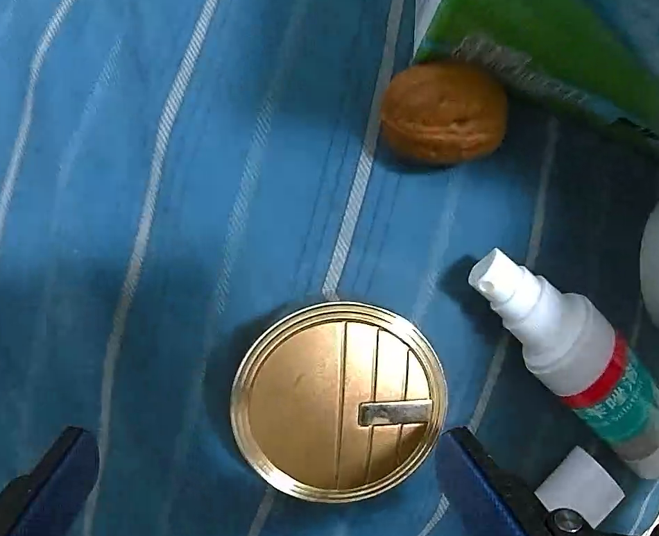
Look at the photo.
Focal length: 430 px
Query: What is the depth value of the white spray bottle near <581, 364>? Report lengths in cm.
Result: 11.2
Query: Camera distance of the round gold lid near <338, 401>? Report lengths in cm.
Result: 11.0
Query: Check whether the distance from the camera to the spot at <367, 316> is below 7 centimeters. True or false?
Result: False
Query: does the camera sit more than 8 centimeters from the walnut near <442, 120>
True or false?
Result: True
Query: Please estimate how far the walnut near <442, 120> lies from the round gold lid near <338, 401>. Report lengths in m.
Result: 0.082
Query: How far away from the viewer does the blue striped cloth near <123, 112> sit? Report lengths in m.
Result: 0.119
